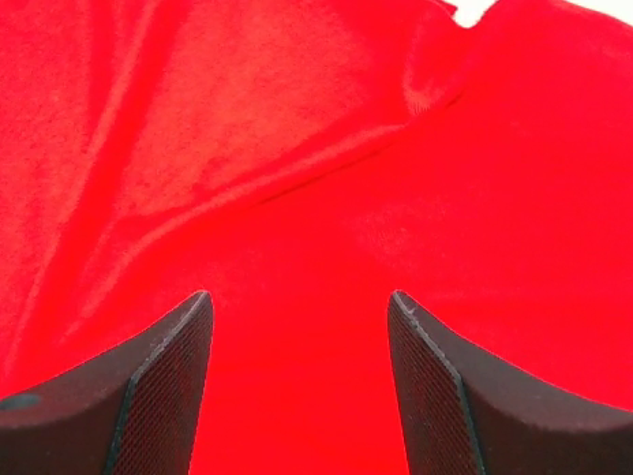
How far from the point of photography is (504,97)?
0.775 ft

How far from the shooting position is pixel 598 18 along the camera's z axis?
0.765 ft

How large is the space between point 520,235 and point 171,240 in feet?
0.52

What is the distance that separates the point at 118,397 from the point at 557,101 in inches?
8.67

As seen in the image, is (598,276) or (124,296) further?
(124,296)

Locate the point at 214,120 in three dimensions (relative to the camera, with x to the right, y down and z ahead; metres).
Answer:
(-0.049, -0.056, 0.255)

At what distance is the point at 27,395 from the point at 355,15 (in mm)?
219

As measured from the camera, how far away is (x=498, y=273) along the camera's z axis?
233 millimetres

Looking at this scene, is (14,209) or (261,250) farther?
(14,209)

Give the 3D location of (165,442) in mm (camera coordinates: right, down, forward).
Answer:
(-29, 40, 102)

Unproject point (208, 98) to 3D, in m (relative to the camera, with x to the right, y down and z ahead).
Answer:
(-0.052, -0.066, 0.255)

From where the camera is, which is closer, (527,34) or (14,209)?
(527,34)

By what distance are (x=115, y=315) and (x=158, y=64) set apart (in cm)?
12.3

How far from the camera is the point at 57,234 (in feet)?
0.84

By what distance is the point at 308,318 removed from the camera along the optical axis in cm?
24.0

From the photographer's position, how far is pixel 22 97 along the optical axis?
268 millimetres

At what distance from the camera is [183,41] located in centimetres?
25.8

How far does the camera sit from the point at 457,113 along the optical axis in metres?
0.24

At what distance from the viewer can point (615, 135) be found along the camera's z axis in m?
0.23

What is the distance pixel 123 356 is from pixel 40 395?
0.02 m

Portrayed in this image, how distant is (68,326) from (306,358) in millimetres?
117
